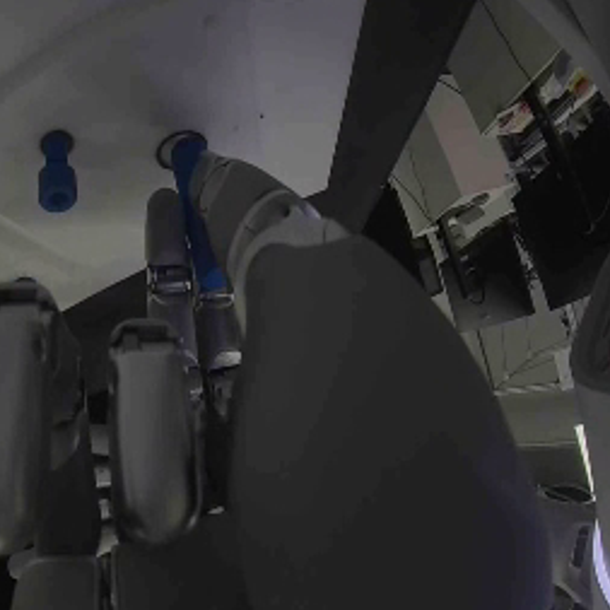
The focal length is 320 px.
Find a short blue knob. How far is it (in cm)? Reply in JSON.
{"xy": [61, 172], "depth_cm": 8.8}
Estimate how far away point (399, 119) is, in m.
0.191
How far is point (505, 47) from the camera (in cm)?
66.8
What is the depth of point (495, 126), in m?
0.809
